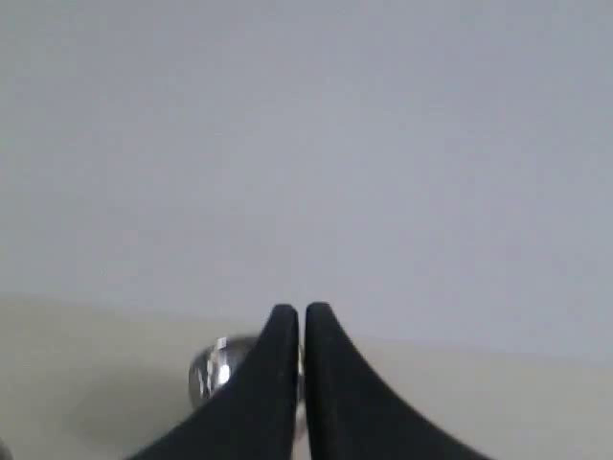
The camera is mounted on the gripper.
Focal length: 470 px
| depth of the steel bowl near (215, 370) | 509mm |
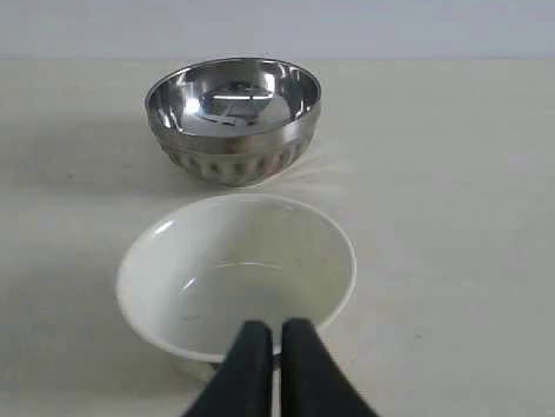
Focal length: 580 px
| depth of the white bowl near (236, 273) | 377mm |
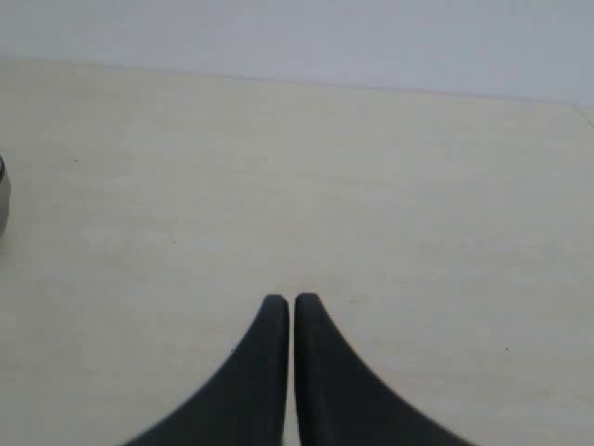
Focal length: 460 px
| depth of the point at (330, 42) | 630mm |
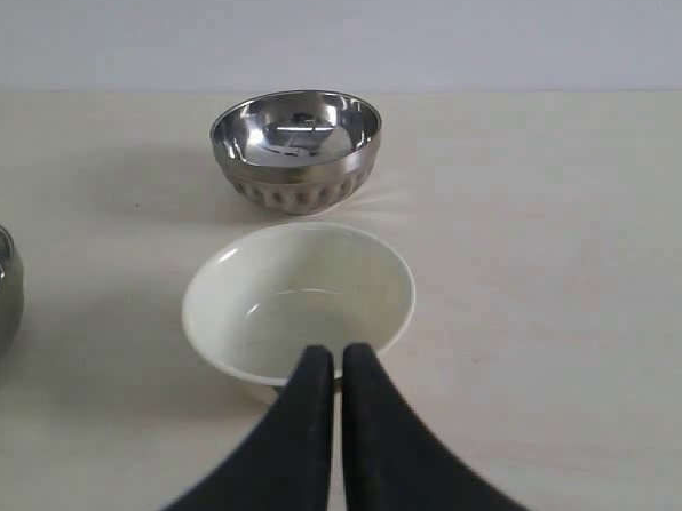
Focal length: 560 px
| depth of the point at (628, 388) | 317mm |
